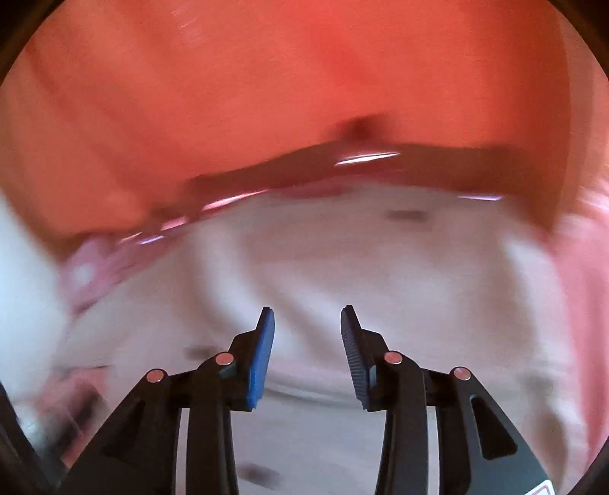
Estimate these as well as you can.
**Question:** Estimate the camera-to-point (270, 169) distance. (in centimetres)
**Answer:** Looks like 32.5 cm.

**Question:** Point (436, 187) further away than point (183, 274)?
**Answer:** Nope.

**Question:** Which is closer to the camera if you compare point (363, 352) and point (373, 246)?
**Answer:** point (363, 352)

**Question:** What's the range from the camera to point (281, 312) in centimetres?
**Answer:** Approximately 19.7 cm.

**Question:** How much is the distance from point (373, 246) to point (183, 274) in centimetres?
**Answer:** My estimate is 23.9 cm.

